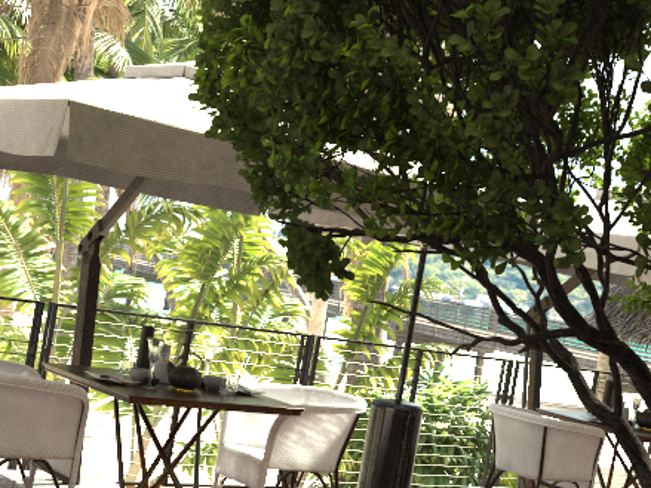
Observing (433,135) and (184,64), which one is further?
(184,64)

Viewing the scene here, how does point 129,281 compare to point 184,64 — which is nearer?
point 184,64

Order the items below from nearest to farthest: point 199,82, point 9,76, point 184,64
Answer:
1. point 199,82
2. point 184,64
3. point 9,76

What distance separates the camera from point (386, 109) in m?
1.94

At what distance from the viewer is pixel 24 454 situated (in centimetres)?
572

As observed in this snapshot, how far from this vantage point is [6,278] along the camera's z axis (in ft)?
43.8

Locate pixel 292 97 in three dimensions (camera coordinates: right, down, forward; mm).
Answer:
(-50, -233, 2112)

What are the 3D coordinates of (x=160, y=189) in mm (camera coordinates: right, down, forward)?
(-937, -312, 7687)

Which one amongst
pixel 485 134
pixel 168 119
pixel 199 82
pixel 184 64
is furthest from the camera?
pixel 184 64

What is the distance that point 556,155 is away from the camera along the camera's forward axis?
2.53m

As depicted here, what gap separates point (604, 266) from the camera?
132 inches

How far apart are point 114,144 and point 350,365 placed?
1145 cm

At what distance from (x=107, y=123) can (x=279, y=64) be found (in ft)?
9.41

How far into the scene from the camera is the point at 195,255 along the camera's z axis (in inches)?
514

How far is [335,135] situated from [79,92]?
338 cm

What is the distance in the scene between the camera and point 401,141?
81.0 inches

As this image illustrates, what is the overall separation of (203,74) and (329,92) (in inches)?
28.1

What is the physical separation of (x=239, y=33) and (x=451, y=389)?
13.3 metres

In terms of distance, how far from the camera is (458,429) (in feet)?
49.0

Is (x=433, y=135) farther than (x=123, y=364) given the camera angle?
No

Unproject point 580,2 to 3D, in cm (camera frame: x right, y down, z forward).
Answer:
(67, -64, 343)

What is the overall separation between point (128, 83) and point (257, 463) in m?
1.94

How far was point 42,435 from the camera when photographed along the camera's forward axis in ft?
18.9
